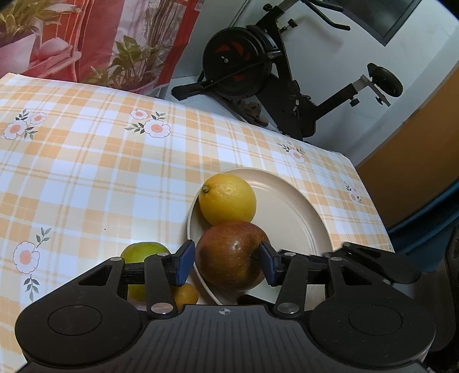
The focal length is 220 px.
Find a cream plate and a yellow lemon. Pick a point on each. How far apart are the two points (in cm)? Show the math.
Cream plate: pixel (290, 209), depth: about 29.0 cm
Yellow lemon: pixel (227, 199), depth: about 18.9 cm
Offset in the image plane: about 9.0 cm
Depth offset = 29.0 - 18.9 = 10.1 cm
Straight-line distance = sqrt(offset in the image plane^2 + depth offset^2) = sqrt(9.0^2 + 10.1^2) = 13.5 cm
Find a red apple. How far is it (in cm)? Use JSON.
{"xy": [232, 255], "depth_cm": 15.0}
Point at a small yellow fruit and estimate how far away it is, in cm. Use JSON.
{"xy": [186, 295], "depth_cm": 15.7}
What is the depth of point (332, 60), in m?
0.999
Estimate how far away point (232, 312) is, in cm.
5.8
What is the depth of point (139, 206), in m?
0.207
